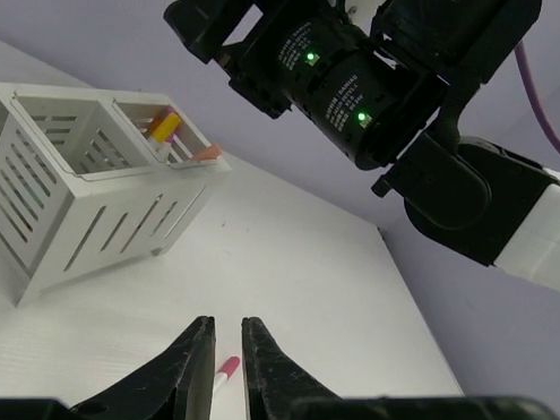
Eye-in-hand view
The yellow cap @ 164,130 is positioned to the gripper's left.
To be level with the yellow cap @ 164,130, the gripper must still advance 11.4 in.
